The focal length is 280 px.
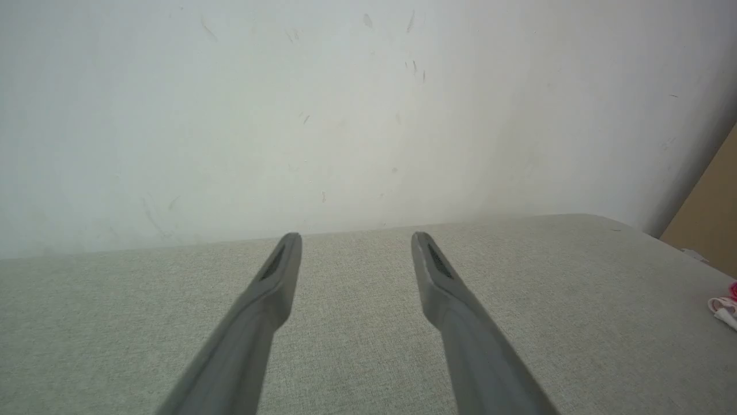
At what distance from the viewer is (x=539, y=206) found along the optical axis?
661 millimetres

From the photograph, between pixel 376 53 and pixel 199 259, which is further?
pixel 376 53

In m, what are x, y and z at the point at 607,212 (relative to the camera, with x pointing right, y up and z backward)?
(0.644, -0.014, -0.752)

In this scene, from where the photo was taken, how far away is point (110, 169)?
379 millimetres

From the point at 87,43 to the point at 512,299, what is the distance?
20.88 inches

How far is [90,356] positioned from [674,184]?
4.026ft

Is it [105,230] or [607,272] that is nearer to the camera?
[607,272]

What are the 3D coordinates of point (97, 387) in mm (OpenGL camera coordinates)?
(-169, -112, -168)

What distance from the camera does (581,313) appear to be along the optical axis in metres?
0.243

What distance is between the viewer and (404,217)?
561 mm

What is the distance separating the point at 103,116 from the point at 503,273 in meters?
0.512

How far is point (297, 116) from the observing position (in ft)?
1.351

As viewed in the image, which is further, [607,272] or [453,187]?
[453,187]

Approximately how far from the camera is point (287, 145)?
428 millimetres

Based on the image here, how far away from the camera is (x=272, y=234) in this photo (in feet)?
1.626

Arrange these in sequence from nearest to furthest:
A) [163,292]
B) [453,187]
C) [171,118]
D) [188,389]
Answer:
[188,389] < [163,292] < [171,118] < [453,187]

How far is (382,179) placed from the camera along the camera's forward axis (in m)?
0.505

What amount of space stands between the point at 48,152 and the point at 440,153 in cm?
57.5

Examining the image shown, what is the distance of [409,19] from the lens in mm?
387

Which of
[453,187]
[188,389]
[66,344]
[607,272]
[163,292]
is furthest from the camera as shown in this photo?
[453,187]

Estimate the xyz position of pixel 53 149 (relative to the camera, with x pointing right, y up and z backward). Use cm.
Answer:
(-41.2, 7.5, -34.6)

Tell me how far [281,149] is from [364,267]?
241mm

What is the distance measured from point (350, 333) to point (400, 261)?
10.2 centimetres
